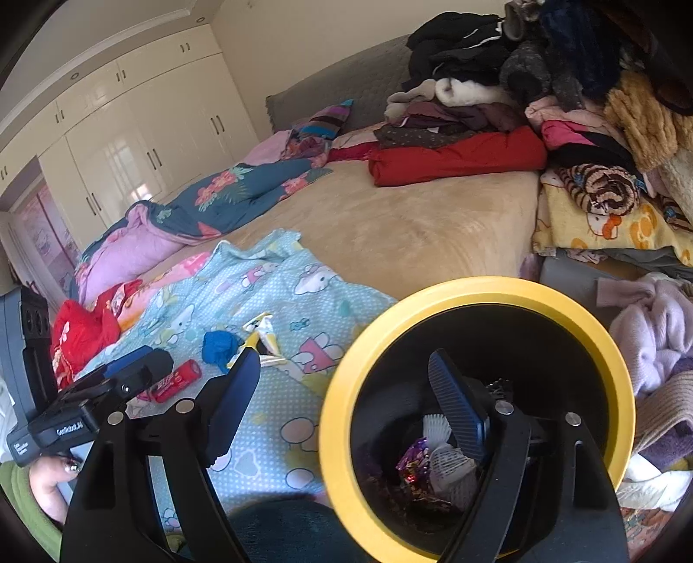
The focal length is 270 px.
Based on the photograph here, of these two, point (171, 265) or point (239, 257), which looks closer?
point (239, 257)

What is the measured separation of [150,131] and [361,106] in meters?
2.228

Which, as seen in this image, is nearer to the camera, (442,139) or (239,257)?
(239,257)

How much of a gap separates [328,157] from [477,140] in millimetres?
916

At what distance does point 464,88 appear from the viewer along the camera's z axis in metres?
0.553

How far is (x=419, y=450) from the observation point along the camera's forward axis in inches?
12.31

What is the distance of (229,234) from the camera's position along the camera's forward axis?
0.898 meters

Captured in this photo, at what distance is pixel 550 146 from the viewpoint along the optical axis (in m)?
0.458

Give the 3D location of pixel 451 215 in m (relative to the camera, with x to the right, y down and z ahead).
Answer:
(0.199, -0.128, 0.457)

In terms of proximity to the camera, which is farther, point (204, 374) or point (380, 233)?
point (380, 233)

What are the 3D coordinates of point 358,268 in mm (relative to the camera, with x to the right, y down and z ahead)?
(22, -25, 425)

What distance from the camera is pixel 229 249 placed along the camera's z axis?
0.591m

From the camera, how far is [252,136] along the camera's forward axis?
2650 mm

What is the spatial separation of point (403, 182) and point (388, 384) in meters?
0.573

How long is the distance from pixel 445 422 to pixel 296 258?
14.35 inches

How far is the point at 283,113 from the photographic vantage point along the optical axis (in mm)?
1835

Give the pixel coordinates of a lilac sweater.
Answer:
[658,321]

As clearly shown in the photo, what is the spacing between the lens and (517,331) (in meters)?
0.239
